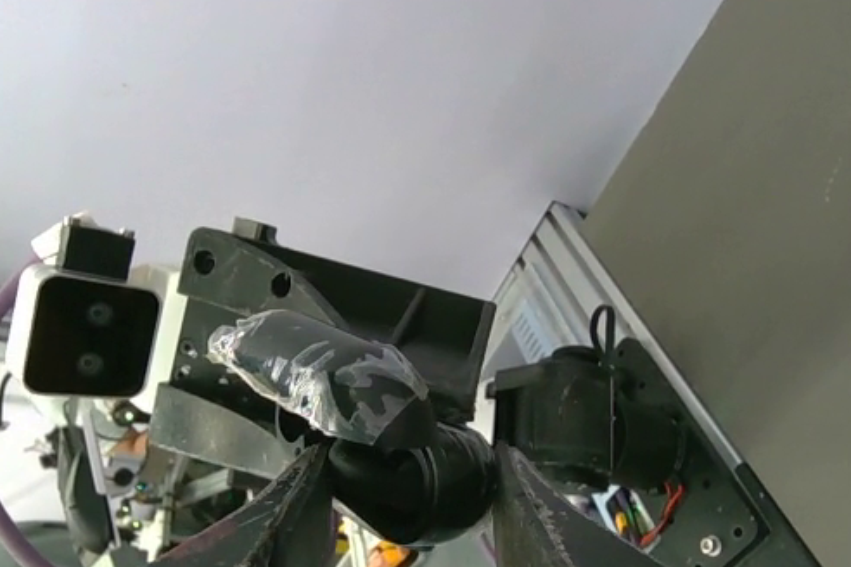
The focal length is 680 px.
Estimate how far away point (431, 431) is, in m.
0.13
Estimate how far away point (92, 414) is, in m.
0.66
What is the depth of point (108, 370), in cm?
23.7
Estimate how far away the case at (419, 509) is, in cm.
13.6
